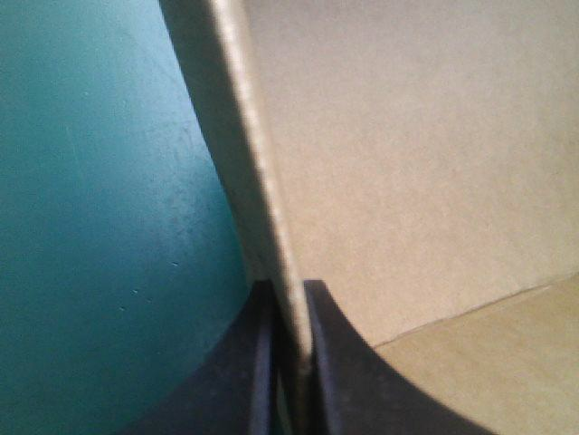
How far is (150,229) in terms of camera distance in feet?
0.995

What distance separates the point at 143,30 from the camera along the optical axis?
31.8 cm

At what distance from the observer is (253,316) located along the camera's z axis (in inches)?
3.74

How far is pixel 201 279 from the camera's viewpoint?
12.07 inches

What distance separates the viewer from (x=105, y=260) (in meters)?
0.296

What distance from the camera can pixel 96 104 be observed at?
30.6cm

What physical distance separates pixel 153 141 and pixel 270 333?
247 mm

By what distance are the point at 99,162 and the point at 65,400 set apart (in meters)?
0.152

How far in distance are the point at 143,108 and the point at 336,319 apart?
0.259 m

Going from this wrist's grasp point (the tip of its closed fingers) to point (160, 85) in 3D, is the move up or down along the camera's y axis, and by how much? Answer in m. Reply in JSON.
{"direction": "up", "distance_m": 0.109}

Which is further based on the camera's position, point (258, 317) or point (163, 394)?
point (163, 394)

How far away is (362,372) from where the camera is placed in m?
0.075

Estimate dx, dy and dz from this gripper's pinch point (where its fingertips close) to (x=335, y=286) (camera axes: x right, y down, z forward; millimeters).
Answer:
(21, 10, 85)

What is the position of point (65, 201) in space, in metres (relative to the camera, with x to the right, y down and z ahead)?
(-0.144, 0.004, 0.296)

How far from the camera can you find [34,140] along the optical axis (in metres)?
0.296

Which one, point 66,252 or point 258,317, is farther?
point 66,252

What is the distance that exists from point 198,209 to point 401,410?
0.853ft

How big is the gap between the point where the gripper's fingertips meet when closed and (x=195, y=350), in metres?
0.204

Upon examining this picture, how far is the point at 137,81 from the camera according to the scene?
0.313 meters

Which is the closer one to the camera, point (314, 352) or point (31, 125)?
point (314, 352)

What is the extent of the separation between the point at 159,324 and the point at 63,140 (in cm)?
13.8

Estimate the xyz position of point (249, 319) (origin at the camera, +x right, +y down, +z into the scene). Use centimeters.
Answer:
(-0.8, 2.6, 9.4)

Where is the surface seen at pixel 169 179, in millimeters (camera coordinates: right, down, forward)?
(-80, -11, 309)

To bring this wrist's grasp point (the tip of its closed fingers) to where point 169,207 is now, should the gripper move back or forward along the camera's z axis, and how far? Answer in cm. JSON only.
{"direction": "forward", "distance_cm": 18.7}

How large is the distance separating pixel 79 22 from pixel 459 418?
33.4 centimetres
